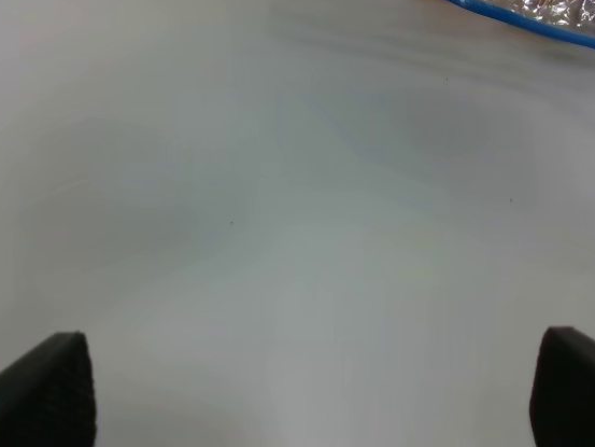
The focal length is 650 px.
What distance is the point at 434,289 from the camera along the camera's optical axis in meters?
0.41

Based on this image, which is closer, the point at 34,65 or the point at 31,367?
the point at 31,367

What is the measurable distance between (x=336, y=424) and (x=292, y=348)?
0.163 feet

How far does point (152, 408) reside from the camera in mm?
354

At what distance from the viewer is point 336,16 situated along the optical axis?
0.53 meters

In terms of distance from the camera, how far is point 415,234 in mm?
428

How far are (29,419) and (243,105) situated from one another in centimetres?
39.7

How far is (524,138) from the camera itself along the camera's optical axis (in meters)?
0.48

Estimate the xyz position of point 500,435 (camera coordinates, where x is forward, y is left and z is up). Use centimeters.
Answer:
(35.5, -11.0, -11.4)

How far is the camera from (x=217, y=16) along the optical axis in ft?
1.71

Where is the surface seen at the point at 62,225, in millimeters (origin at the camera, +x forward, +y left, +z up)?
(416, 148, -1)

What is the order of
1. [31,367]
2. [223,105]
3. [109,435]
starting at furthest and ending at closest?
[223,105], [109,435], [31,367]

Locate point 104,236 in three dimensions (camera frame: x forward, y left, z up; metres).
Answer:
(0.413, 0.121, -0.008)

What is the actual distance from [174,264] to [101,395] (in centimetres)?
8.8

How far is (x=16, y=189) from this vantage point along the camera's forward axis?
42.9cm

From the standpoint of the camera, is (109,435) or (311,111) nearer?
(109,435)

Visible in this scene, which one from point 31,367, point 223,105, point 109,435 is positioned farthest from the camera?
point 223,105

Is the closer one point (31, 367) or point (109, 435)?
point (31, 367)

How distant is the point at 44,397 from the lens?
0.337 ft

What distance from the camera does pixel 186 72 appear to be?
49.0cm

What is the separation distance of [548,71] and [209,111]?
26.3 centimetres

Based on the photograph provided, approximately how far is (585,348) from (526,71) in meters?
0.44

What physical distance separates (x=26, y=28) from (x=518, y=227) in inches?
15.34
